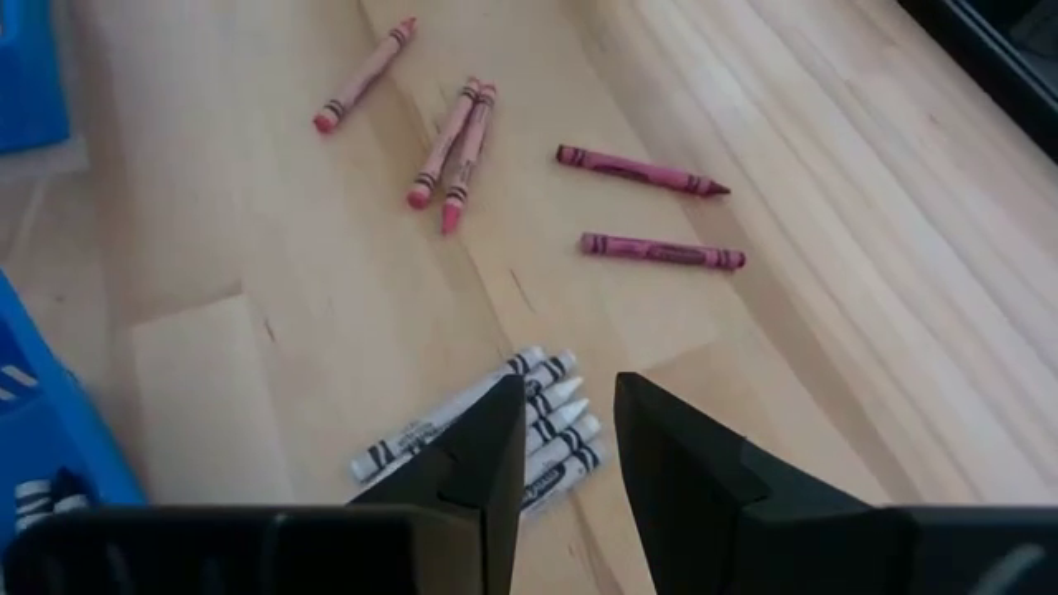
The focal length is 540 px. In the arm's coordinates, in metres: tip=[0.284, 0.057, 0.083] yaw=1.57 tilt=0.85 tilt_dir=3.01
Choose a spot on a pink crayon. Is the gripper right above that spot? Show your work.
Pink crayon: pixel (678, 180)
Going straight down, the gripper lands at: (514, 476)
Offset right in the image ≈ 0.080 m
Offset up in the image ≈ 0.147 m
Image right, in the arm's axes = (cos(yaw), sin(yaw)) = (cos(1.57), sin(1.57)) = (0.001, 1.000)
Image up, in the arm's axes = (-sin(yaw), cos(yaw)) = (-1.000, 0.001)
Move = offset right · image right + offset up · image up = 0.080 · (0.001, 1.000) + 0.147 · (-1.000, 0.001) = (-0.147, 0.080) m
Target = tip + move = (0.284, 0.057) + (-0.147, 0.080) = (0.137, 0.137) m
Length of the move = √((-0.147)² + 0.080²) = 0.167 m
Lined up (within 0.02 m)? 0.167 ≥ 0.02, so no
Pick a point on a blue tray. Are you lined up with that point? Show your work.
Blue tray: pixel (35, 123)
Going straight down, the gripper lands at: (514, 476)
Offset right in the image ≈ -0.196 m
Offset up in the image ≈ 0.123 m
Image right, in the arm's axes = (cos(yaw), sin(yaw)) = (cos(1.57), sin(1.57)) = (0.001, 1.000)
Image up, in the arm's axes = (-sin(yaw), cos(yaw)) = (-1.000, 0.001)
Move = offset right · image right + offset up · image up = -0.196 · (0.001, 1.000) + 0.123 · (-1.000, 0.001) = (-0.123, -0.196) m
Target = tip + move = (0.284, 0.057) + (-0.123, -0.196) = (0.161, -0.139) m
Length of the move = √((-0.123)² + (-0.196)²) = 0.231 m
Lined up (within 0.02 m)? 0.231 ≥ 0.02, so no
